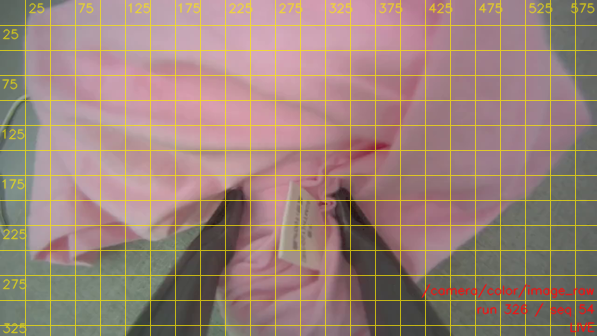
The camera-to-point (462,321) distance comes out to 108 mm.
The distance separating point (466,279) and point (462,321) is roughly 20 mm.
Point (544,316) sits 108 mm from the camera.
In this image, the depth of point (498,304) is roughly 110 mm.
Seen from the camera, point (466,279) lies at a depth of 111 mm.
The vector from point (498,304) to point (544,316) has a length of 26 mm.
